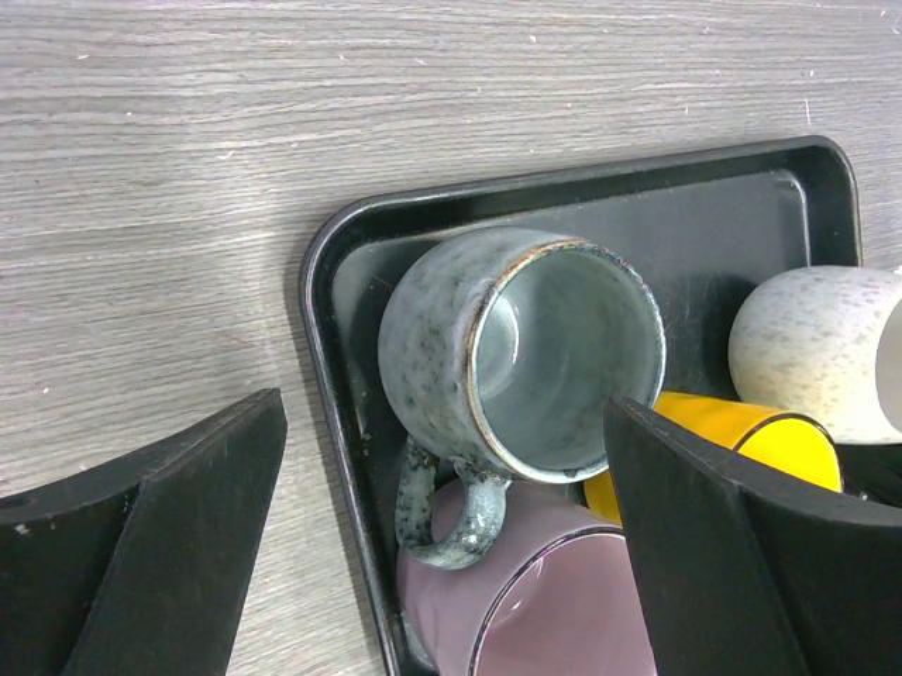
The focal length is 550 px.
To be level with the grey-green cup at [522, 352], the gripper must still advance 76 mm.
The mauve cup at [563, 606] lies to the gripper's right.
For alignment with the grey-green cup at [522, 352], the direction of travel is right.
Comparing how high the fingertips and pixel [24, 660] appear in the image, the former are higher.
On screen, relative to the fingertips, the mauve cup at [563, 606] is lower.
